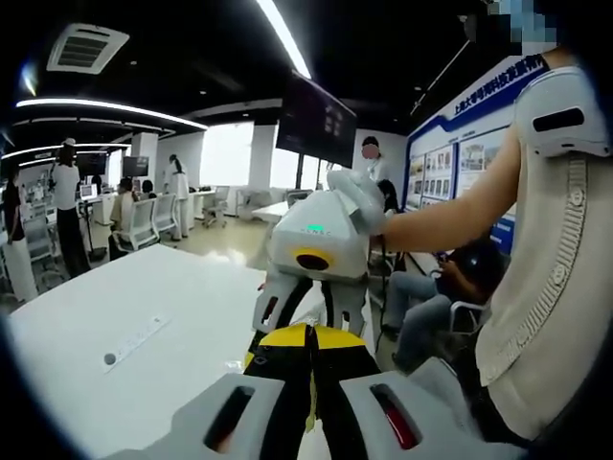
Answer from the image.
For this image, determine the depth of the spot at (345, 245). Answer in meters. 0.12
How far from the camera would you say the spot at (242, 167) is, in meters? 4.86
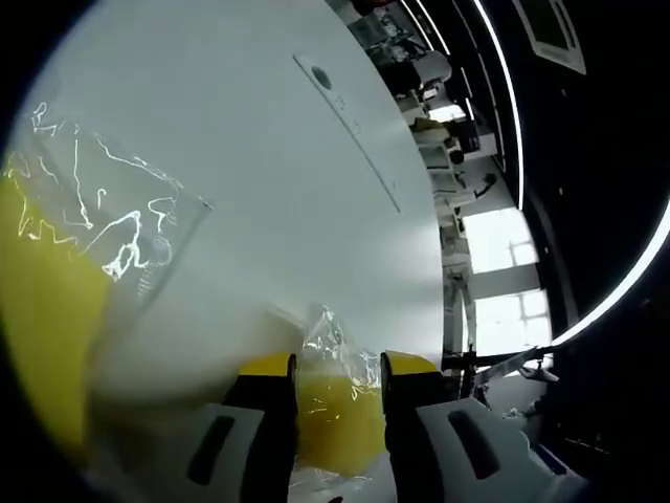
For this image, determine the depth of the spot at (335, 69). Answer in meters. 0.27
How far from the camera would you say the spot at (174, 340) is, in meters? 0.07
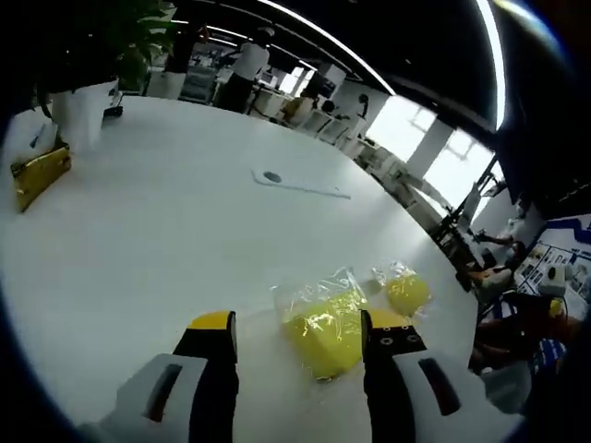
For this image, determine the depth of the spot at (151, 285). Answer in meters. 0.14
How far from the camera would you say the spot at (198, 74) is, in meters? 1.97
